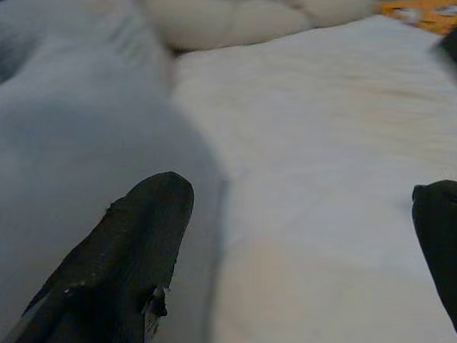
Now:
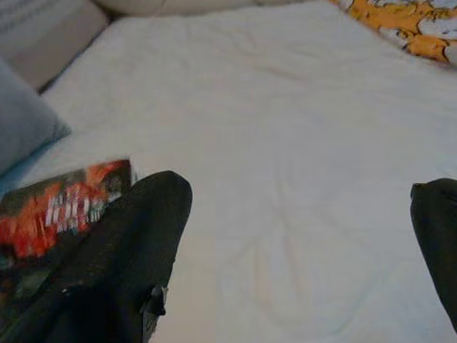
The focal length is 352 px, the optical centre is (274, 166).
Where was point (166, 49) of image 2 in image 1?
[257, 81]
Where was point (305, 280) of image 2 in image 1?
out of view
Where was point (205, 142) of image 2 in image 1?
[381, 177]
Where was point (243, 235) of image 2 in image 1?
out of view
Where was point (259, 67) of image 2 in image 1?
[370, 91]
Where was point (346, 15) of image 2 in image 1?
[415, 28]
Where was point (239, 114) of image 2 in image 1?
[391, 142]
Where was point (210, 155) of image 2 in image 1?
[397, 189]
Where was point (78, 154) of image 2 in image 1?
[255, 202]
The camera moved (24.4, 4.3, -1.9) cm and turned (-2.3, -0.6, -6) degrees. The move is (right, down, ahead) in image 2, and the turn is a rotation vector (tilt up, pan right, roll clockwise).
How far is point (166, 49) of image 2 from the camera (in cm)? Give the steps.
In image 1: (257, 81)
Lens distortion: small
With the camera's turn undone = (257, 81) rotated by (2.3, 0.6, 6) degrees = (270, 65)
Parallax in x = 270 − 166 = 104 px
Pixels from centre = 270 − 274 = -4 px
Depth = (focal length × move right − pixels from centre × move ahead) / parallax = (352 × 24.4 − (-4) × (-1.9)) / 104 = (8588.8 − 7.6) / 104 = 8581.2 / 104 = 82.5 cm
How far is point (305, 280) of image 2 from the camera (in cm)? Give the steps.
In image 1: out of view, so can't triangulate
Depth ≈ 31.4 cm
